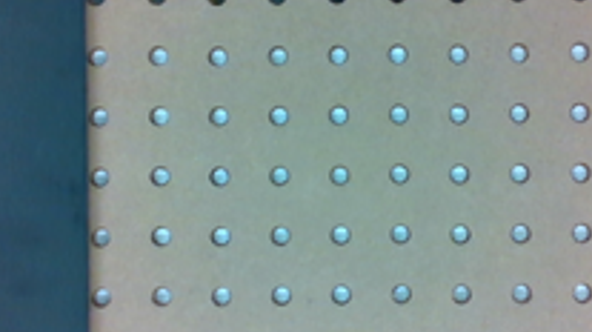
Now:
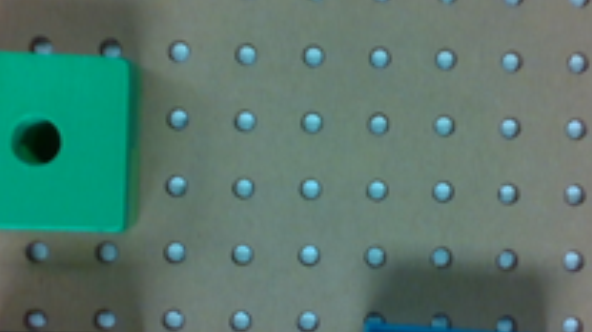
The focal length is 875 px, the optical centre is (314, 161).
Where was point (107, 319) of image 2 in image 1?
out of view
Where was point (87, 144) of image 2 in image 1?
out of view
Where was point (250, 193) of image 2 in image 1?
out of view
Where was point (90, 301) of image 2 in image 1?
out of view
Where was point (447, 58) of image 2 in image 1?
out of view
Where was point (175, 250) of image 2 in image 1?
out of view
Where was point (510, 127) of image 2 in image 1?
out of view
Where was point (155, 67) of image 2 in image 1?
out of view
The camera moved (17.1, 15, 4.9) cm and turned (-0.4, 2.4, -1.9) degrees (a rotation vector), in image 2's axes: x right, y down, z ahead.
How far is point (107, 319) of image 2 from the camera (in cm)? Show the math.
Same point in image 1: out of view, so can't triangulate
Depth by eye ≈ 33.2 cm
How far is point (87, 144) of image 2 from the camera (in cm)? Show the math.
Same point in image 1: out of view, so can't triangulate
Depth by eye ≈ 30.0 cm
